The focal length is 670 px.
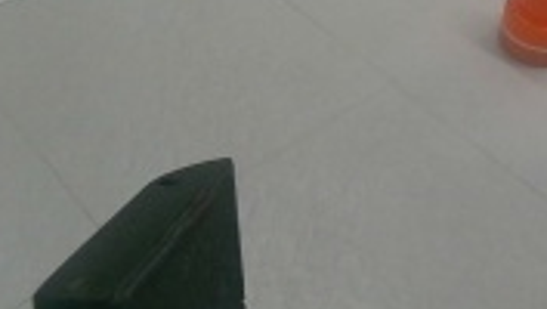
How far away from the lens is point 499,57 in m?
0.21

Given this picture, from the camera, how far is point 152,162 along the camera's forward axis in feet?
0.63

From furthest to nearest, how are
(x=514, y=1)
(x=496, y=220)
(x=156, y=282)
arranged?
(x=514, y=1), (x=496, y=220), (x=156, y=282)

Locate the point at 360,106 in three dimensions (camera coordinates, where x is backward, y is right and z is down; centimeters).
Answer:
(-20.0, 2.6, -1.4)

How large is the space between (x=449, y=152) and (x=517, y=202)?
0.080 feet

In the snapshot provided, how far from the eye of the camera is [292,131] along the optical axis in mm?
196

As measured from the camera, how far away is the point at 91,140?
19.9cm

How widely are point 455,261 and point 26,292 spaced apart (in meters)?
0.10

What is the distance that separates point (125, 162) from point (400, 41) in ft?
0.30

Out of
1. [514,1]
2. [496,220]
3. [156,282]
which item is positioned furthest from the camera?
[514,1]

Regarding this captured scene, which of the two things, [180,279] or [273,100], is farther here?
[273,100]

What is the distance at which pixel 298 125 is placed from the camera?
197 millimetres

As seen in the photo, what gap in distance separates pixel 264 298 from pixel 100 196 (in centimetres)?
5.3

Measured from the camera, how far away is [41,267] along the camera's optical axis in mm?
173

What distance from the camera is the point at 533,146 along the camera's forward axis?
0.18m

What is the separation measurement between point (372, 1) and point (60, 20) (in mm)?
101

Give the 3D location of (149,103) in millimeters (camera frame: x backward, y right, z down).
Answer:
(-207, -34, -15)

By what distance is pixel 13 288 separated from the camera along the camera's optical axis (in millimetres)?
169

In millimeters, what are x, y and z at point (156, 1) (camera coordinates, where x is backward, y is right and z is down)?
(-239, -38, -51)

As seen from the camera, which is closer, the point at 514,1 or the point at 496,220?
the point at 496,220

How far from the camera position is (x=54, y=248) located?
17.6 cm

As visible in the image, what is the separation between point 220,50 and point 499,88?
0.09m

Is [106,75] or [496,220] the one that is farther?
[106,75]
